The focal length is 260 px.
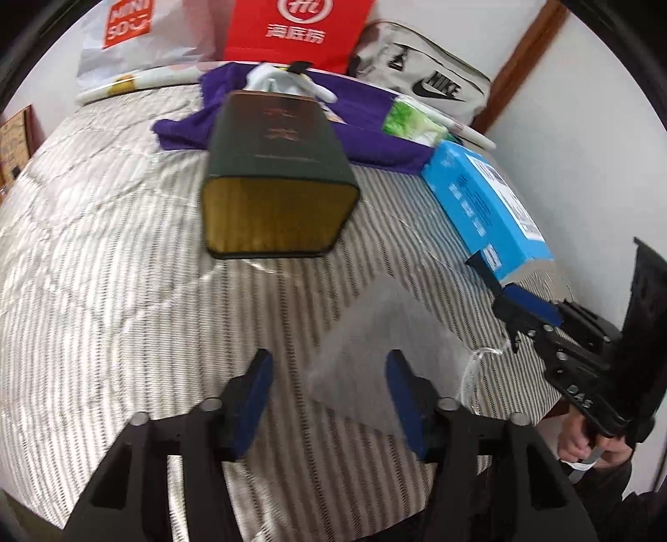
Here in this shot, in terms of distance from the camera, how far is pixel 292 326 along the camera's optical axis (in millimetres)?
140

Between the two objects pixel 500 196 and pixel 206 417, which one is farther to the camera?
pixel 500 196

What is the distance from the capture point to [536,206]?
1.631ft

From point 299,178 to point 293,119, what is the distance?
62 millimetres

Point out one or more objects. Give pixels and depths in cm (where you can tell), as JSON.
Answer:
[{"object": "white cord", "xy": [491, 351]}, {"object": "dark green box", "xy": [275, 167], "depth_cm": 10.4}, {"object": "translucent white mesh pouch", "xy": [384, 355]}]

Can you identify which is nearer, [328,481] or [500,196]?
[328,481]

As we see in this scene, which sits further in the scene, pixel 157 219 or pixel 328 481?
pixel 157 219

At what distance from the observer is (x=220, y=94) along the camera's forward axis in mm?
185

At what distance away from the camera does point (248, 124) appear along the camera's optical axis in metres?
0.118

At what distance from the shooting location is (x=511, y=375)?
178 millimetres

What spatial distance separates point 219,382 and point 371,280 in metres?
0.115

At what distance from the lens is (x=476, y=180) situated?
0.199 m

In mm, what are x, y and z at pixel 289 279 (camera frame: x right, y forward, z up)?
(-24, 153, 6)

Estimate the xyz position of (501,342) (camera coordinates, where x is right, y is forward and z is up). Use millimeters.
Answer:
(156, 191, -48)

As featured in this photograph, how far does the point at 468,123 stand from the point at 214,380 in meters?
0.680

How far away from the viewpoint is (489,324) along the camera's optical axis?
0.196 meters

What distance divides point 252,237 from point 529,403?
0.273 m

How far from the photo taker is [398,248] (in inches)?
7.64
